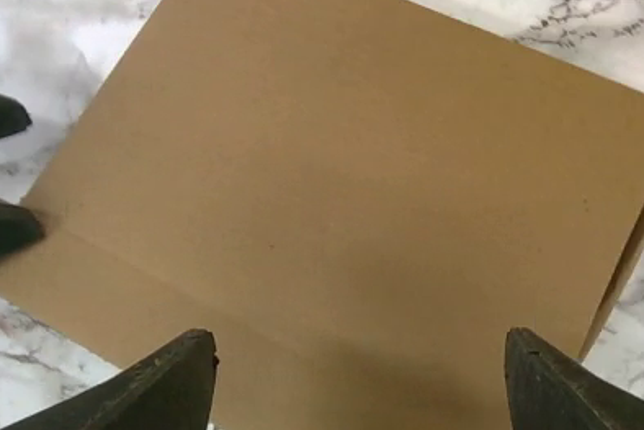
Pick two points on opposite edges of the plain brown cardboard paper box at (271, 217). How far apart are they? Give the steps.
Actual size ≈ 18.8 cm
Opposite edges: (69, 137), (588, 344)
Size in pixels = √((588 − 69)² + (344 − 137)²) = 559 px
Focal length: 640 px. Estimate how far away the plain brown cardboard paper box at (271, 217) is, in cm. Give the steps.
Depth = focal length × actual size / size in pixels = 640 × 18.8 / 559 = 21.5 cm
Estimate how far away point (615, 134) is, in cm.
21.4
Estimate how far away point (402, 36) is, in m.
0.230
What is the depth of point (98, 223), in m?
0.213
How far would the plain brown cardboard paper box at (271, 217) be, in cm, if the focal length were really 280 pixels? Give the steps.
Depth = focal length × actual size / size in pixels = 280 × 18.8 / 559 = 9.4 cm
